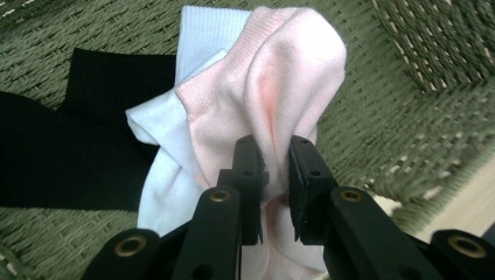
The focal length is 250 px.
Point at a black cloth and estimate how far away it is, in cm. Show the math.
Location: (76, 160)
Edge pixels: (82, 209), (88, 52)
Size in the image = sqrt((88 - 82)^2 + (209 - 52)^2) = 157 px
Real size ≈ 11.8 cm
Distance from the camera = focal length * real size / size in the image = 250 * 11.8 / 157 = 18.8 cm
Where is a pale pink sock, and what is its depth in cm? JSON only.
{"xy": [260, 96], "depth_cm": 10.3}
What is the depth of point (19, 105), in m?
0.16
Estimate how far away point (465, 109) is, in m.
0.19
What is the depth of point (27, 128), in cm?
16.6
